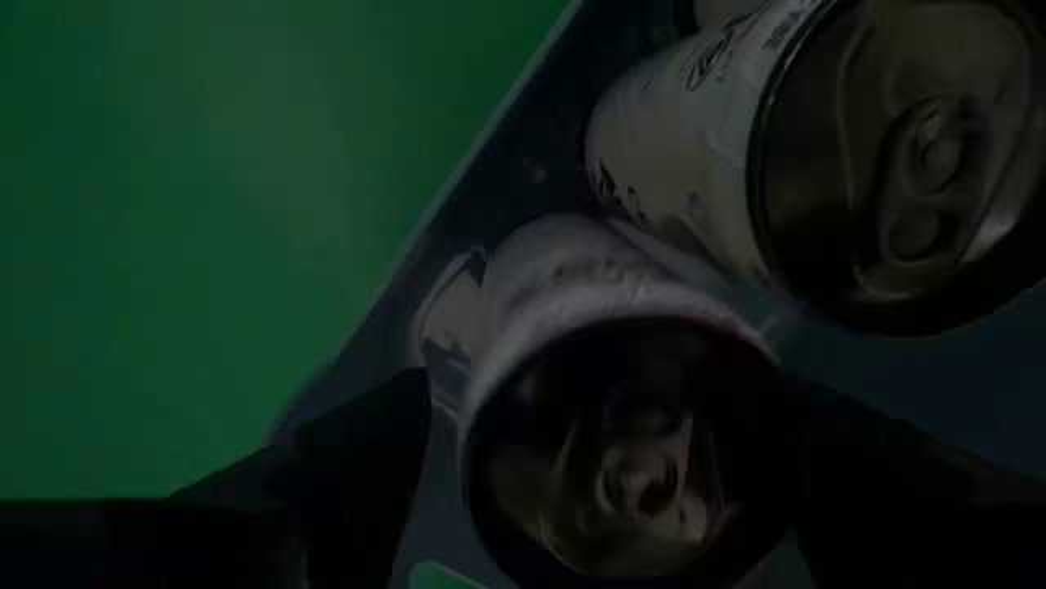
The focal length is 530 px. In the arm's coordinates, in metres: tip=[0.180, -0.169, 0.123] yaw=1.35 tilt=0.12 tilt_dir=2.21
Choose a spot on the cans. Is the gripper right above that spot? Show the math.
Cans: at (613, 393)
Going straight down, the gripper lands at: (579, 386)
Error right in the picture ≈ -0.001 m
Error up in the picture ≈ 0.012 m
Picture right, in the arm's axes = (cos(yaw), sin(yaw)) = (cos(1.35), sin(1.35)) = (0.219, 0.976)
Picture up, in the arm's axes = (-sin(yaw), cos(yaw)) = (-0.976, 0.219)
Move = error right * picture right + error up * picture up = -0.001 * (0.219, 0.976) + 0.012 * (-0.976, 0.219) = (-0.012, 0.002) m
New position = tip + move = (0.180, -0.169) + (-0.012, 0.002) = (0.168, -0.167) m
Distance to move = sqrt((-0.012)^2 + 0.002^2) = 0.012 m
Lined up (within 0.02 m)? 0.012 < 0.02, so yes
